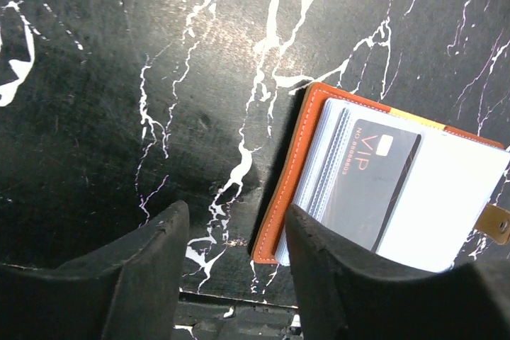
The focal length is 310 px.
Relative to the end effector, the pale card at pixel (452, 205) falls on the right.
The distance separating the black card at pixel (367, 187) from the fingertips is 76 millimetres.
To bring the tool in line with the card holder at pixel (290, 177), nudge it right.
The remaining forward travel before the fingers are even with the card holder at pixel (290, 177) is 19 millimetres.
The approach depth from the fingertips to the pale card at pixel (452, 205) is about 27 millimetres.
